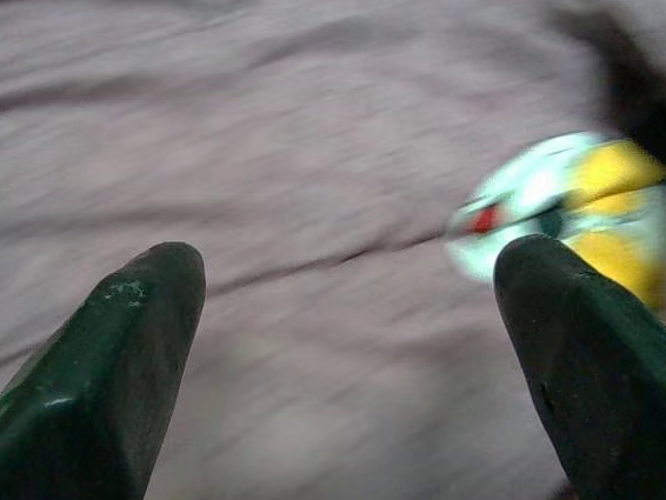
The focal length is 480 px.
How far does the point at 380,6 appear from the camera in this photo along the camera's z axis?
20.8 cm

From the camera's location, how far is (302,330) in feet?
0.46

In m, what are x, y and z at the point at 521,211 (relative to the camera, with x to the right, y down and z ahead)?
(0.066, -0.014, 0.168)

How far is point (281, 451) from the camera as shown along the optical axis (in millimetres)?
123

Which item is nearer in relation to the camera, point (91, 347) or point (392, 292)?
point (91, 347)

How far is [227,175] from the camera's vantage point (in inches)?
6.60

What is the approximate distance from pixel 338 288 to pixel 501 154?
8.3cm

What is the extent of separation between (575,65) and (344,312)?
148 millimetres

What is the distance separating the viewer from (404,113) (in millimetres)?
184

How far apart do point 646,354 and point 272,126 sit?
146 mm

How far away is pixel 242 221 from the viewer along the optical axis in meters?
0.16

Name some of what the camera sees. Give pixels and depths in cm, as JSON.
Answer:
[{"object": "purple cloth", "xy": [293, 192], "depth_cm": 16.5}]

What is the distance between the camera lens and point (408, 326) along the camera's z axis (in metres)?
0.14

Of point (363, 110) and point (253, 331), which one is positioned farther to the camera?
point (363, 110)

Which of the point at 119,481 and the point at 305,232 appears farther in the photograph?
the point at 305,232

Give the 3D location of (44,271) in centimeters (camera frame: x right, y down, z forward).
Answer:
(-9.4, 0.7, 15.2)

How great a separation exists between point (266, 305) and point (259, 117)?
77 millimetres

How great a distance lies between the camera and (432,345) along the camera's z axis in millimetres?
141
